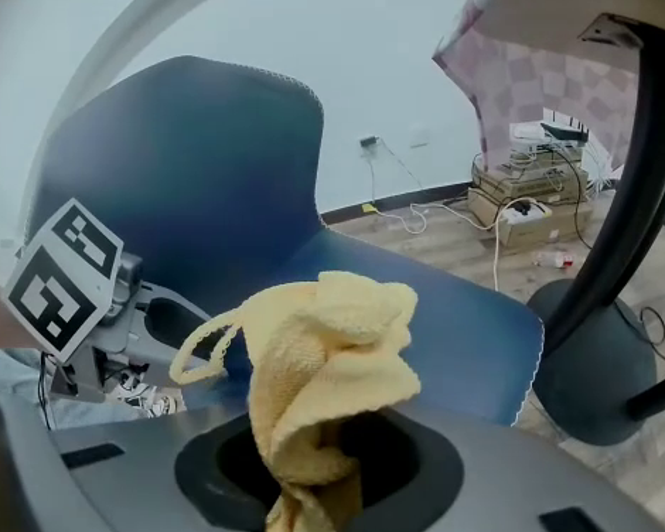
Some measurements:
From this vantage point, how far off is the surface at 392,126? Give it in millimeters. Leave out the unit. 902
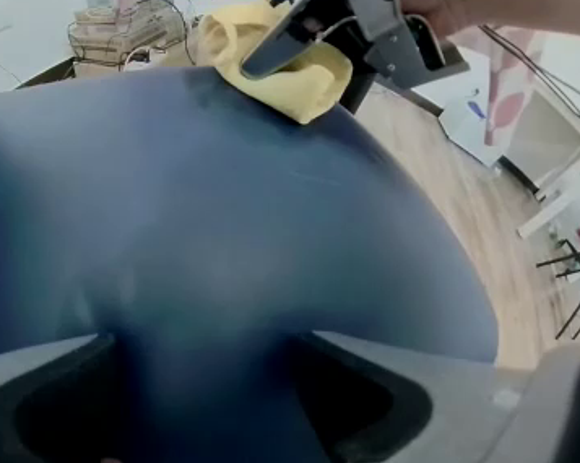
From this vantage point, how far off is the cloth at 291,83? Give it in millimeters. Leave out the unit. 202
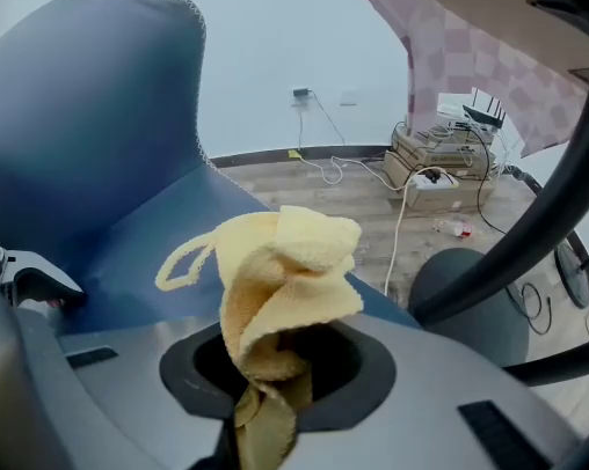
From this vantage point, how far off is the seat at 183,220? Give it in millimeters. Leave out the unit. 193
